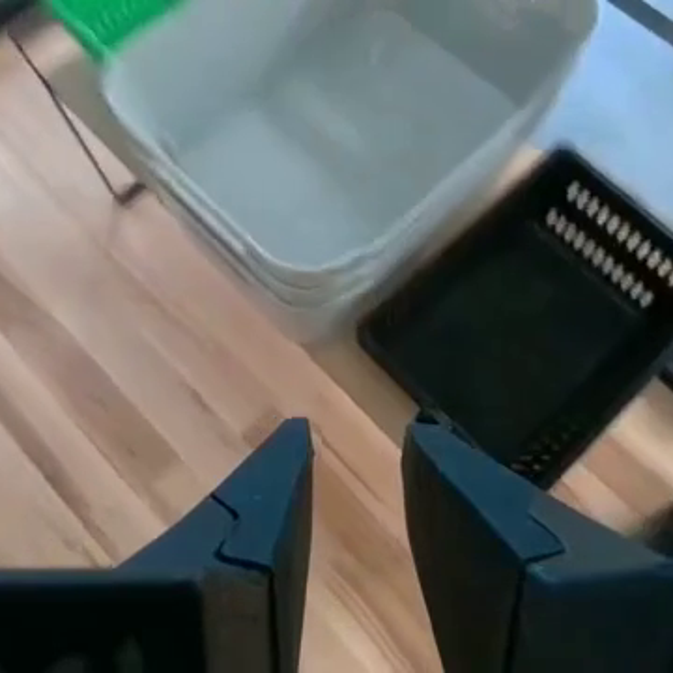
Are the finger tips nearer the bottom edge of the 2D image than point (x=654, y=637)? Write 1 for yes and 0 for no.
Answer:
0
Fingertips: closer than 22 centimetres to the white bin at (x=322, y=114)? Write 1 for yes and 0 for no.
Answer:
0
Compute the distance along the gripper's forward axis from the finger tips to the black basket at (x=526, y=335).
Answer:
0.223 metres
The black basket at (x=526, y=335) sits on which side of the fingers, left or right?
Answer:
right
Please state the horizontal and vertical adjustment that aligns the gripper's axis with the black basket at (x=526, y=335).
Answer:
right: 0.115 metres, down: 0.062 metres
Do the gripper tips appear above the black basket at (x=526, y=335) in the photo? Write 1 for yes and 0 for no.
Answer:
0
